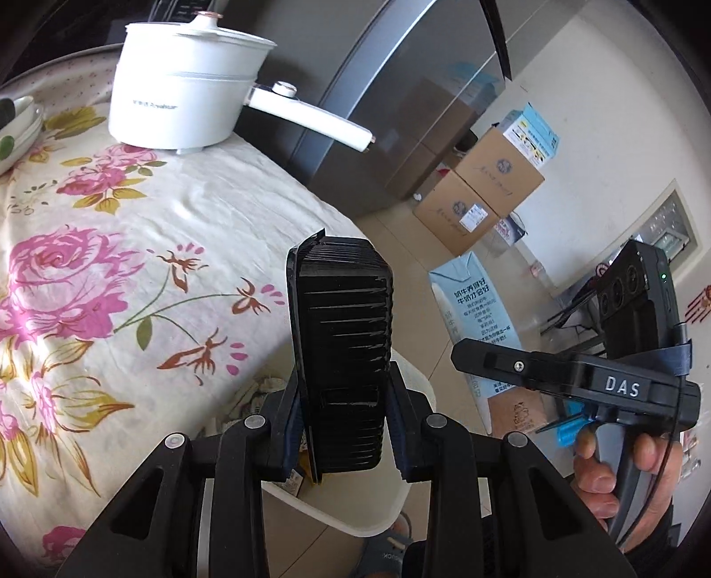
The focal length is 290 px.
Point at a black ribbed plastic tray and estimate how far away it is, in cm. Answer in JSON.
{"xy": [339, 279], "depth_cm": 8.1}
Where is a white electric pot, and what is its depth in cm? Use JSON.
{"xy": [183, 83], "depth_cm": 21.6}
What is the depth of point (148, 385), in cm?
15.2
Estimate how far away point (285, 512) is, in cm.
39.7
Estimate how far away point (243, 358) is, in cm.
20.7
